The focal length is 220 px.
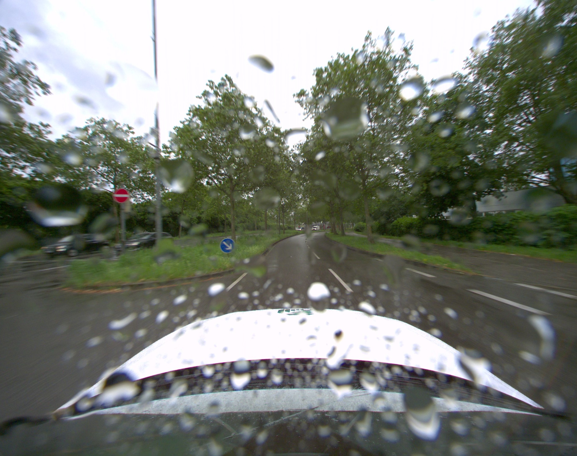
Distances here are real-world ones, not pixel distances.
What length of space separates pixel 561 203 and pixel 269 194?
20.2 metres

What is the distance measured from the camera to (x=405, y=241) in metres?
19.6

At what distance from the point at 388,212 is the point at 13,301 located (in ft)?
133

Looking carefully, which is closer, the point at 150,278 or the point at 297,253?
the point at 150,278

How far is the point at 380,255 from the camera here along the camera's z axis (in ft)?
39.4

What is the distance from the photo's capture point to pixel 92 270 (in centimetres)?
680

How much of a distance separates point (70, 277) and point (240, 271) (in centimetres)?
601

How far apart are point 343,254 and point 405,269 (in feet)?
15.7

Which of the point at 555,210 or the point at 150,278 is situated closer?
the point at 150,278

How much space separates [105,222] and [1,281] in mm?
22602

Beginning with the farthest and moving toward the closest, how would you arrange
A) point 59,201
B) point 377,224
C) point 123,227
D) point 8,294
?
point 377,224, point 123,227, point 59,201, point 8,294

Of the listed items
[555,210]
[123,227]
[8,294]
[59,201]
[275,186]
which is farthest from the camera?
[123,227]

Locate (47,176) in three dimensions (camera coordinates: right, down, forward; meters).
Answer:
(-16.84, -3.39, 14.86)

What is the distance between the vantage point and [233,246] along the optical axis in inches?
349

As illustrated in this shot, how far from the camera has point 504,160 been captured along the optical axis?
15.4m

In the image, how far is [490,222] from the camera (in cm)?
1581

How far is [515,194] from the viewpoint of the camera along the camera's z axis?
28196mm

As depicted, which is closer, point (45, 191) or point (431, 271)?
point (431, 271)

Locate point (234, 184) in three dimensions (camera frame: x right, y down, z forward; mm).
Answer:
(-4846, -3508, 18077)

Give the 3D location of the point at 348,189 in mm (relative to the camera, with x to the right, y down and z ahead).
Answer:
(7943, -5315, 30913)

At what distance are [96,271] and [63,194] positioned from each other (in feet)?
67.2

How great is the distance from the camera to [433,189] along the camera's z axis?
18747 millimetres

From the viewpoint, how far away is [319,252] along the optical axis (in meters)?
13.6
